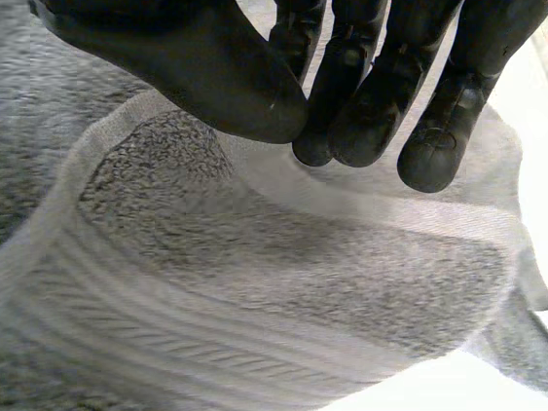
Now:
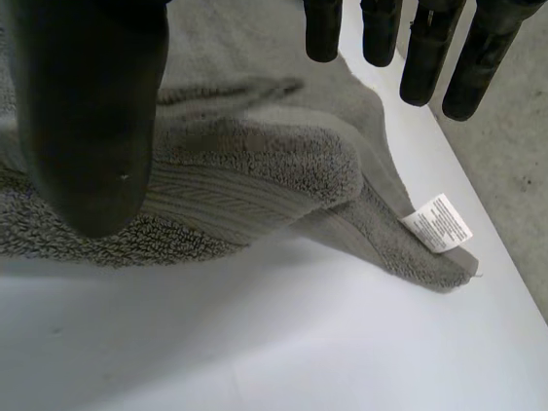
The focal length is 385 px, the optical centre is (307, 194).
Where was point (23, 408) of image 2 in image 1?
out of view
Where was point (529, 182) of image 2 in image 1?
out of view
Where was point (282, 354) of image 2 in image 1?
out of view
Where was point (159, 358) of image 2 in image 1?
out of view
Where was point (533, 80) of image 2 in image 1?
out of view
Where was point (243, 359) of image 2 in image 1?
out of view
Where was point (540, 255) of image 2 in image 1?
out of view
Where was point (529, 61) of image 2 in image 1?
out of view
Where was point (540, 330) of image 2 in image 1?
out of view
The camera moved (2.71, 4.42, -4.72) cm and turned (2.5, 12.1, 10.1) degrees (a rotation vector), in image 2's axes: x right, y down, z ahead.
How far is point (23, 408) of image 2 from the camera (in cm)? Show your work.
Same point in image 1: out of view, so can't triangulate
Estimated depth: about 12.5 cm
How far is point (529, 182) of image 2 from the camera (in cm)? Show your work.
Same point in image 1: out of view, so can't triangulate
Estimated depth: about 58.3 cm
